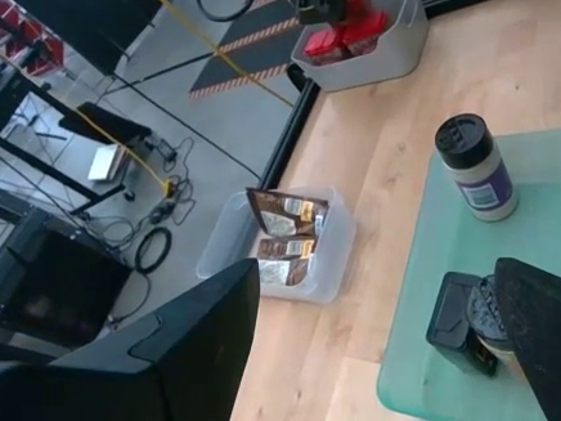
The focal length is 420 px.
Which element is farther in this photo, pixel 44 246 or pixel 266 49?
pixel 266 49

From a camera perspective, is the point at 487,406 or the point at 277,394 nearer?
the point at 487,406

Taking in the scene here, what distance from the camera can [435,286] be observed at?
39.4cm

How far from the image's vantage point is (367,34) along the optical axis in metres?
0.577

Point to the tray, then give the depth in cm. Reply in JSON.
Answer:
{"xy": [538, 231], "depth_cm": 35.8}

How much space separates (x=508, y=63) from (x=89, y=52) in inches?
214.42

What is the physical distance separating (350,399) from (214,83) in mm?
3264

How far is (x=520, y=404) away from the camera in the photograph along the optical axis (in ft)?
0.982

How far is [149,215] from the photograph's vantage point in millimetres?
2813

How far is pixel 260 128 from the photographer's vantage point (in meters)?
2.545

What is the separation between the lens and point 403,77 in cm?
60.0

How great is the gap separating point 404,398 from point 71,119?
3347mm

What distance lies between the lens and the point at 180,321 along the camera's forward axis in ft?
0.244

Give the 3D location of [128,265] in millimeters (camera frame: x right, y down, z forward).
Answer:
(-890, 328, 2603)

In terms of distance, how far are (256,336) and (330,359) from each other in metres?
0.114

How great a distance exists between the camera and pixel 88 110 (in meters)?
3.129

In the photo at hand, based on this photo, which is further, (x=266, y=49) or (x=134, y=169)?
(x=134, y=169)

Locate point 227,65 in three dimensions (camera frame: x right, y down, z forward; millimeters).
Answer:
(-416, -1164, 3410)
